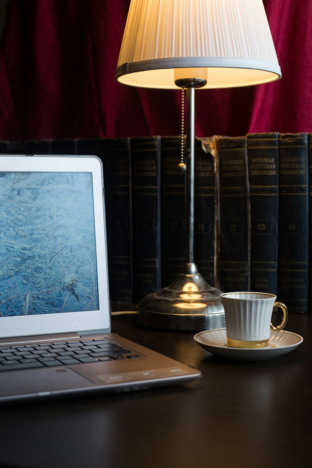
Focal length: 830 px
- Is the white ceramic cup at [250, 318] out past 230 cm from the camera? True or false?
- False.
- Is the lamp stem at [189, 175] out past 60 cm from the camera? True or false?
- True.
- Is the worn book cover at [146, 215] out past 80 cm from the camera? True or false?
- True.
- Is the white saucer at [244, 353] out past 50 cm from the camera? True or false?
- True.
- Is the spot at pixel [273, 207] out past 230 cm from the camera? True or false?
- False.
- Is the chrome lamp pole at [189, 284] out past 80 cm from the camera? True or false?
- True.
